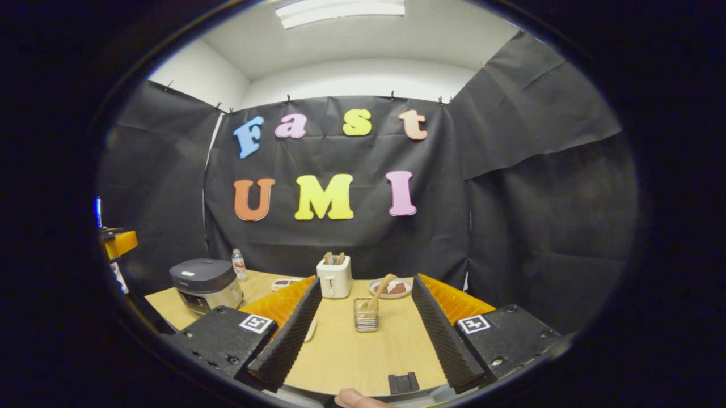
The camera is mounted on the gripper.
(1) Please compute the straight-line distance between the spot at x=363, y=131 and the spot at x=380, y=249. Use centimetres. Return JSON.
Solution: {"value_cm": 89}
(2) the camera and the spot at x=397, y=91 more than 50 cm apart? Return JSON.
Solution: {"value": true}
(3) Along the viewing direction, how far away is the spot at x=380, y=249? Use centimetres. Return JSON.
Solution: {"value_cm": 106}
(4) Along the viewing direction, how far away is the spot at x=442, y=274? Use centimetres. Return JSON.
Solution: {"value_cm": 104}
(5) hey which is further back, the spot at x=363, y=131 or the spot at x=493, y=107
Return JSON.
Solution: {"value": "spot at x=363, y=131"}
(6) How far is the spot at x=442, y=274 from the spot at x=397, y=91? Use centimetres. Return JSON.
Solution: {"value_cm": 167}
